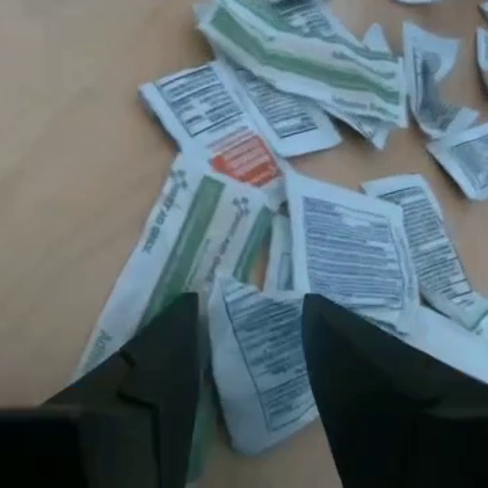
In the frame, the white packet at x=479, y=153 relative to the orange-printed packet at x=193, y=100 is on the right.
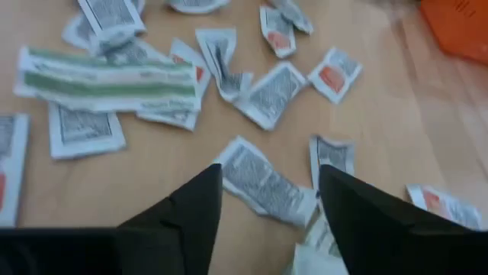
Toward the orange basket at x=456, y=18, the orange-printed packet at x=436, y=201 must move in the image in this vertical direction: up.
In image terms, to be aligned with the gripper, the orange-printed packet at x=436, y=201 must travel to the left.
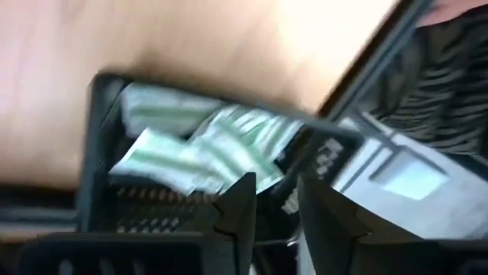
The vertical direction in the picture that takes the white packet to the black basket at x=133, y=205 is down.
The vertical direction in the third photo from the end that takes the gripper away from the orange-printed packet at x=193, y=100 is down.
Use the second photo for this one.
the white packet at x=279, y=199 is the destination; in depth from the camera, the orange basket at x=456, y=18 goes closer
